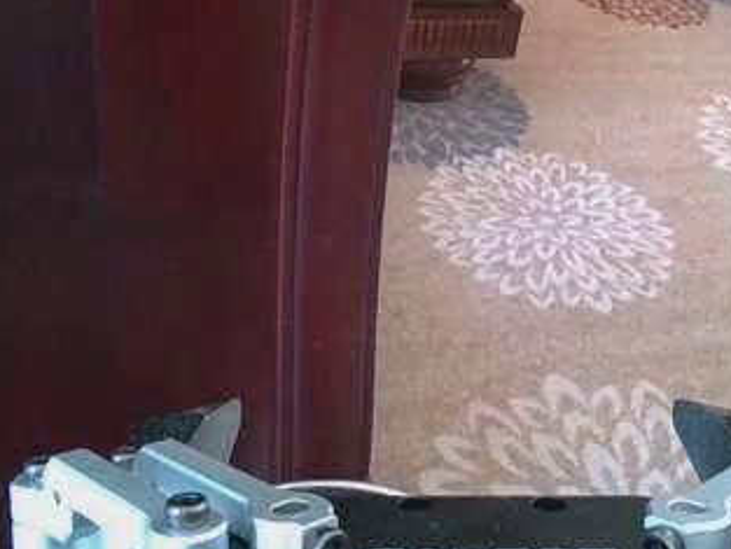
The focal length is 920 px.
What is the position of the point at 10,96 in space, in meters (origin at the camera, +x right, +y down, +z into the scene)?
(-0.185, -0.094, 0.481)

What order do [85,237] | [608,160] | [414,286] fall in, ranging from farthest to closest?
1. [608,160]
2. [414,286]
3. [85,237]

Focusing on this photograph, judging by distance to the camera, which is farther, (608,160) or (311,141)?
(608,160)

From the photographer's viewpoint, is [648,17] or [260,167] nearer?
[260,167]

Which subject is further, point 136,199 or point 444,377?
point 444,377

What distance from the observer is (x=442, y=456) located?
0.844 meters

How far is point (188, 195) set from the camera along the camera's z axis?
0.536 m

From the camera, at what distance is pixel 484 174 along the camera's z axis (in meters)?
1.207

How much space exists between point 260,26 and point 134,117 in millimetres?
88

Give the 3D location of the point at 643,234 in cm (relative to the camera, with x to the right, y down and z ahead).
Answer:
(35.3, -5.1, 114.1)

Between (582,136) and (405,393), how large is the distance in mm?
592

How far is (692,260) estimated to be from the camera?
1.112 metres

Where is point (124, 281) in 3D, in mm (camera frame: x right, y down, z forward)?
(-142, 3, 553)

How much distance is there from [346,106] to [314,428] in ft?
0.798

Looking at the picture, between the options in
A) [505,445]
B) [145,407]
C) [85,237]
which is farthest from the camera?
[505,445]

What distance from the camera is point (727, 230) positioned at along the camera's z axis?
1.169 m

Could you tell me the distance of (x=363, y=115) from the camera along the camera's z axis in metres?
0.508

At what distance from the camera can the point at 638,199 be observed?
3.941 ft

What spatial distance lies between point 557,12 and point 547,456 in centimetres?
104.9

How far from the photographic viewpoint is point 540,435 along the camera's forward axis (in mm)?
876

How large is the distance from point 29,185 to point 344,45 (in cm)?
19.4

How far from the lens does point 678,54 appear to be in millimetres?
1574

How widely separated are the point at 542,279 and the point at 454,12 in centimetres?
42.1
